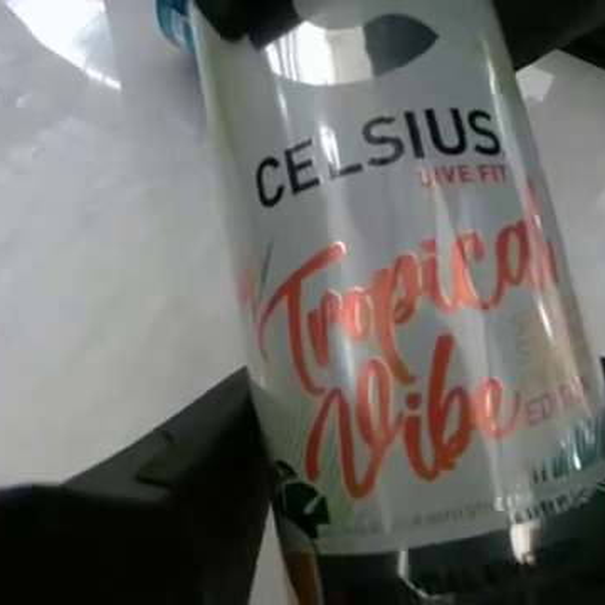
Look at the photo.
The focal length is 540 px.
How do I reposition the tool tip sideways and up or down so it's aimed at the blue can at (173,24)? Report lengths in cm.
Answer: 9.7 centimetres to the left and 8.5 centimetres up
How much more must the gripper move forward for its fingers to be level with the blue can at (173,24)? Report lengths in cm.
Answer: 15.6 centimetres
